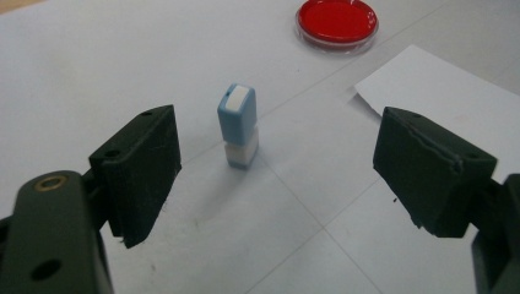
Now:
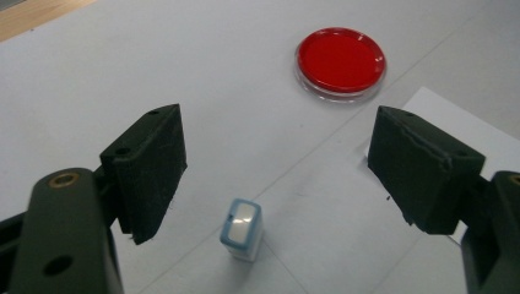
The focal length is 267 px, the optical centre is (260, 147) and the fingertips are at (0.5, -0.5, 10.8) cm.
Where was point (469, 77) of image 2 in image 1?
[455, 39]
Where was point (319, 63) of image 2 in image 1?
[317, 21]
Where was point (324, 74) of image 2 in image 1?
[322, 29]
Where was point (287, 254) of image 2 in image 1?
[280, 166]
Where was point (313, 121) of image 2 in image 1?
[310, 67]
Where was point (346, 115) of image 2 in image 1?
[341, 64]
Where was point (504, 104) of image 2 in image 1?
[488, 60]
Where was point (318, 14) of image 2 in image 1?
out of view
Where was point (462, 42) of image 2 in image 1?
[450, 13]
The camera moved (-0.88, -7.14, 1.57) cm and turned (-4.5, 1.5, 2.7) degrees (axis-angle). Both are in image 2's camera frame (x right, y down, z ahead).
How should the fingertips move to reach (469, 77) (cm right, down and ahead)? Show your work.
Match in image 1: (455, 39)
Lens distortion: small
Corrected for the turn = (455, 39) rotated by (4.5, -1.5, -2.7) degrees = (446, 7)
Disparity in y = 7 - 77 = -70 px
Pixels from centre = 7 - 147 = -140 px
Depth = (focal length · move down - pixels from centre · move ahead) / disparity = (267 · (-7.14) - (-140) · 1.57) / (-70) = (-1906.38 - (-219.8)) / (-70) = -1686.58 / (-70) = 24.1 cm
Right of the camera ≈ 19.1 cm
Down from the camera ≈ -6.4 cm
From the fingertips = (right, down, depth) - fingertips = (19.1, -6.4, 24.1) - (0.5, -0.5, 10.8) = (18.6, -5.9, 13.3) cm
Between the fingers? no
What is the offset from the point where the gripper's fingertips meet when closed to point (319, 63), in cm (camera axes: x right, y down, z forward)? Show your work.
Match in image 1: (317, 21)
Lens distortion: small
Corrected for the turn = (317, 21) rotated by (4.5, -1.5, -2.7) degrees = (305, -7)
Disparity in y = -7 - 63 = -70 px
Pixels from centre = -7 - 147 = -154 px
Depth = (focal length · move down - pixels from centre · move ahead) / disparity = (267 · (-7.14) - (-154) · 1.57) / (-70) = (-1906.38 - (-241.78)) / (-70) = -1664.6 / (-70) = 23.8 cm
Right of the camera = (x - centre x) · depth / focal length = (319 - 260) · 23.8 / 267 = 5.3 cm
Down from the camera = (y - centre y) · depth / focal length = (63 - 147) · 23.8 / 267 = -7.5 cm
From the fingertips = (right, down, depth) - fingertips = (5.3, -7.5, 23.8) - (0.5, -0.5, 10.8) = (4.8, -7.0, 13.0) cm
Between the fingers? no
